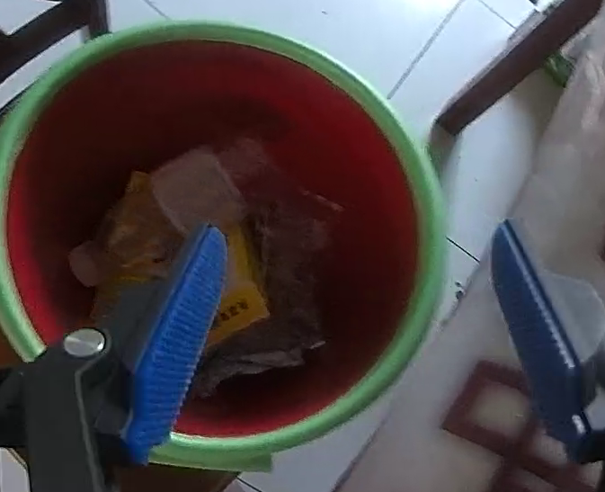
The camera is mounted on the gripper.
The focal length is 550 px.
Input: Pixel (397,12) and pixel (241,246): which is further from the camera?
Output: The farther one is pixel (397,12).
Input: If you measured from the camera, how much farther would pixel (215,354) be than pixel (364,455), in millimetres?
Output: Roughly 186 millimetres.
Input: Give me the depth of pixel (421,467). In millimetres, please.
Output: Somewhere near 210 millimetres.
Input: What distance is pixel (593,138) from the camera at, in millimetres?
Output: It's roughly 270 millimetres from the lens.
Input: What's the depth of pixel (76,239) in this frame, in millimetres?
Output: Close to 390 millimetres.
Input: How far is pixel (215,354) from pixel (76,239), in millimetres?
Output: It comes to 131 millimetres.
